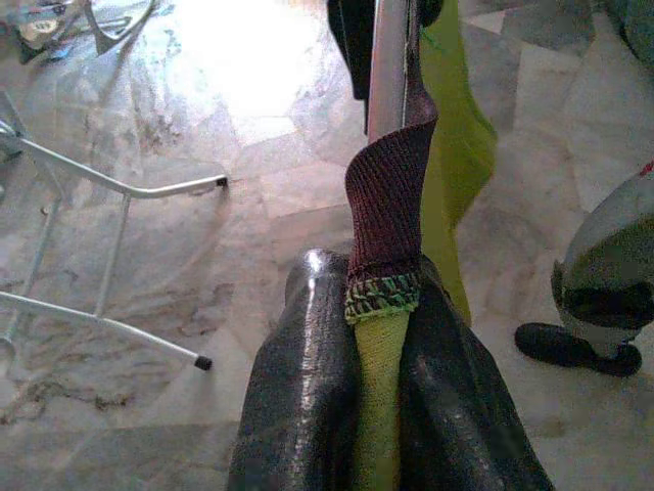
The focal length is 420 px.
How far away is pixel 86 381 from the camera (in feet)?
3.031

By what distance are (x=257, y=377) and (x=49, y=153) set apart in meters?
1.015

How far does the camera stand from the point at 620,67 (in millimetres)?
1017

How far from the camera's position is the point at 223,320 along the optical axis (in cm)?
92.1

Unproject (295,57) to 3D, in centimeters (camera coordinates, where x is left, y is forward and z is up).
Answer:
(11.6, 130.9, 58.7)

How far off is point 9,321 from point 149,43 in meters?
1.073

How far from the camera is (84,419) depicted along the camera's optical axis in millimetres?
885

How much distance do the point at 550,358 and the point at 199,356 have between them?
2.197 feet

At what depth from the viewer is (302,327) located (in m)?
0.063

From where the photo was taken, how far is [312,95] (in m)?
1.207

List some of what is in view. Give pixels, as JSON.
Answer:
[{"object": "maroon band", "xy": [387, 195]}]

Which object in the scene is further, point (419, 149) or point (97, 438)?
point (97, 438)

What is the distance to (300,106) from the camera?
46.93 inches

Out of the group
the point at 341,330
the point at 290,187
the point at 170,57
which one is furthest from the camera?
the point at 170,57

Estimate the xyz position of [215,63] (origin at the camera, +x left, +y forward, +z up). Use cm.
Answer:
(39.1, 138.4, 60.1)

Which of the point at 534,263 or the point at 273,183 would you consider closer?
the point at 534,263

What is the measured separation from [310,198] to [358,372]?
0.976 metres

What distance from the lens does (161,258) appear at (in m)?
1.031
